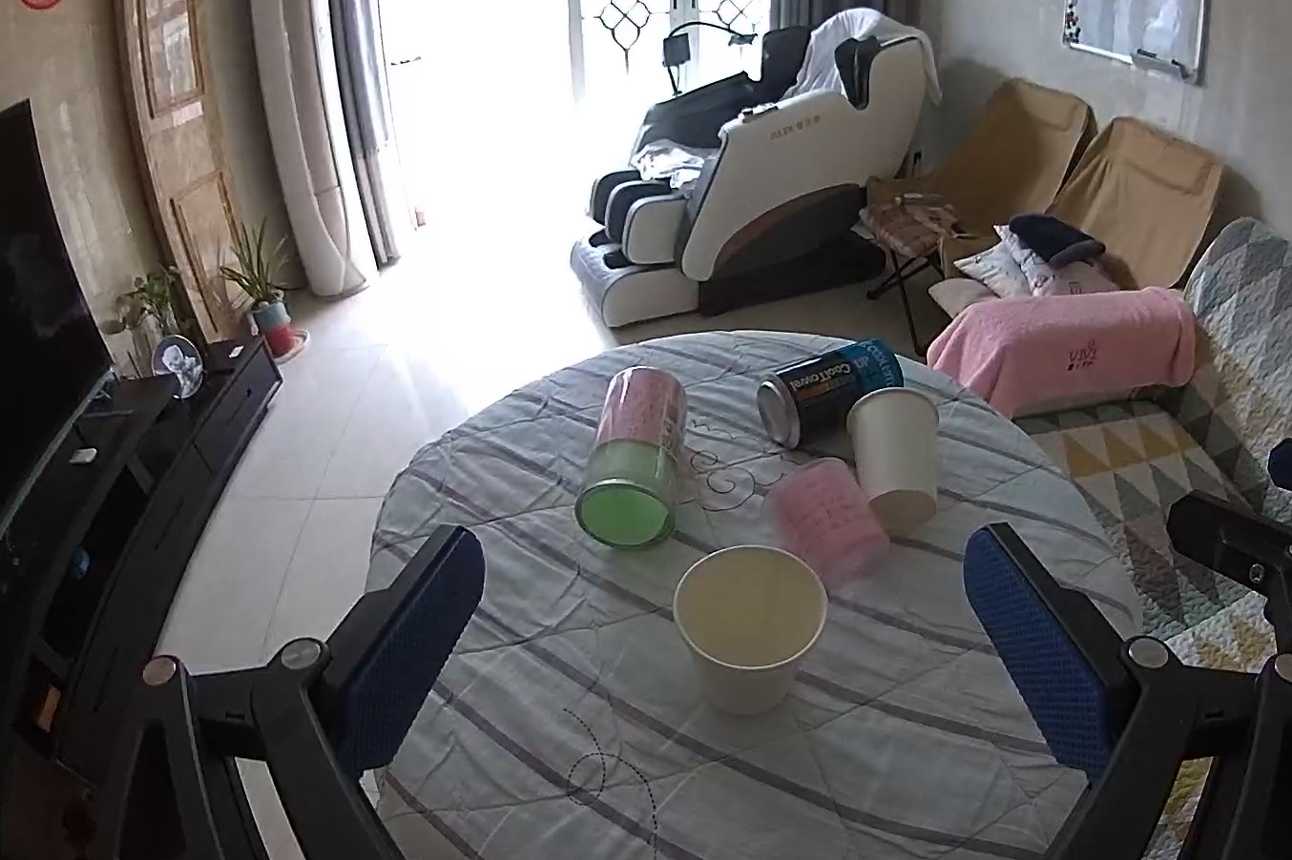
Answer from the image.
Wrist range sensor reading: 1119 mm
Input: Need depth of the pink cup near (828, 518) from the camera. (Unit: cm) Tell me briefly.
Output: 34 cm or so.
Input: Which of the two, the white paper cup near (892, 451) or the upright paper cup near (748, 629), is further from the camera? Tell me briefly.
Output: That would be the white paper cup.
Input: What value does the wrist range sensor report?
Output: 1119 mm
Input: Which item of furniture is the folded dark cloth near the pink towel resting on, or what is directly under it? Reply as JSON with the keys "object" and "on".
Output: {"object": "folded dark cloth", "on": "pillows"}
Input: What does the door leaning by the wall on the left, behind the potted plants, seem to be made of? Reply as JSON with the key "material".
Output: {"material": "wood"}
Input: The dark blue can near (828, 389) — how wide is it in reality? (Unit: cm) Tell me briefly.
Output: About 6 cm across.
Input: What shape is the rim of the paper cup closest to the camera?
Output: Round
